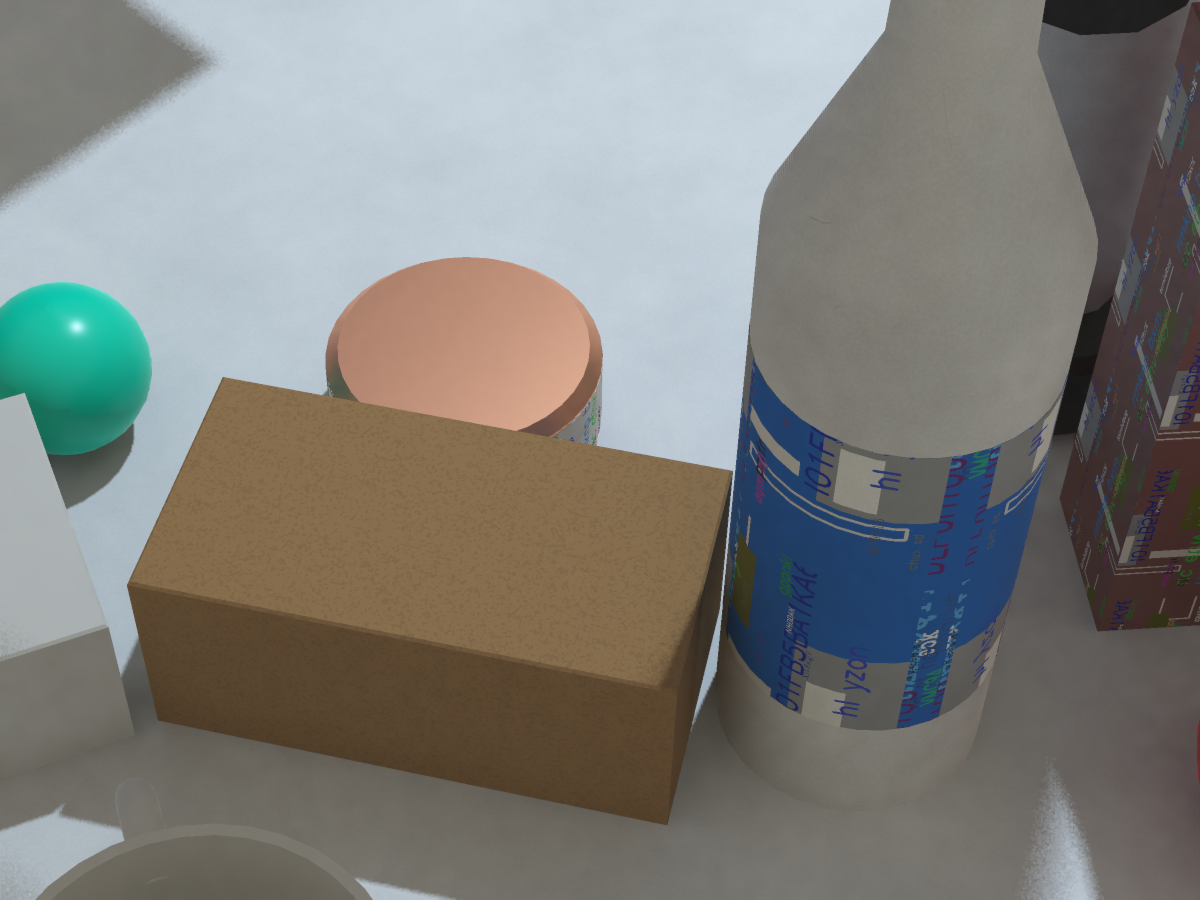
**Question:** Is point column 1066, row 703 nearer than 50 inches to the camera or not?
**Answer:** Yes

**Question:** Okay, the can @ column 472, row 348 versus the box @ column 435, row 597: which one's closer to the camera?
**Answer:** In the depth comparison of the can @ column 472, row 348 and the box @ column 435, row 597, the closer one is the box.

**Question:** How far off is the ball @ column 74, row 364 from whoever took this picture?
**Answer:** The depth of the ball @ column 74, row 364 is 26.4 inches.

